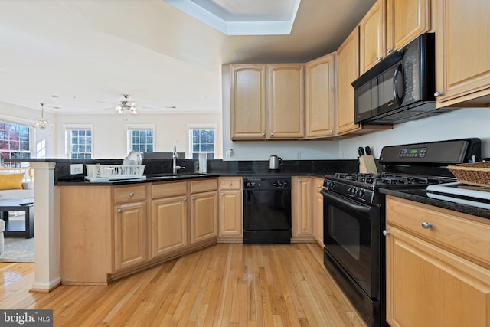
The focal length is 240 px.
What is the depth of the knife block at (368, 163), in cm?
249.2
